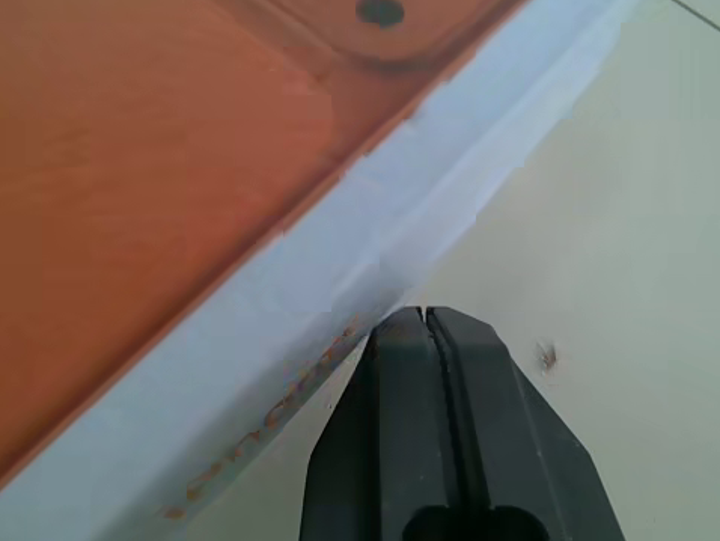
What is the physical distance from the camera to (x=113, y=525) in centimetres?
6.2

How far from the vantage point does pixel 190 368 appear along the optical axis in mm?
65

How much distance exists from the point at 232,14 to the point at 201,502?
0.228 ft

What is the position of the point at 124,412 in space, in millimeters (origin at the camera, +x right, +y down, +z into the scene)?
(-25, 15, 63)

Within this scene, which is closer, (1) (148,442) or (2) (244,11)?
(1) (148,442)

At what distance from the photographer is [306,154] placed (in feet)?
0.26

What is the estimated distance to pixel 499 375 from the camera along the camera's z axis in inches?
2.76

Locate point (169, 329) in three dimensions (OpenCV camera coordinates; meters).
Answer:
(-0.023, 0.007, 0.071)

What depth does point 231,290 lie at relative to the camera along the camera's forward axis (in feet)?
0.23

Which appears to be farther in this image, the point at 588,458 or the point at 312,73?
the point at 312,73

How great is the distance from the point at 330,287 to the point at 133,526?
3.4 cm

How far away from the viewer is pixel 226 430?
2.65 inches

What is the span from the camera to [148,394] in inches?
2.52

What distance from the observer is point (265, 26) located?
3.50 inches

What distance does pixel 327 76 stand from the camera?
3.36 inches

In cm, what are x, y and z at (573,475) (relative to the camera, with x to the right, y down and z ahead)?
(2.3, 2.2, 6.2)

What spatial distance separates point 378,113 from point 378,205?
18 mm
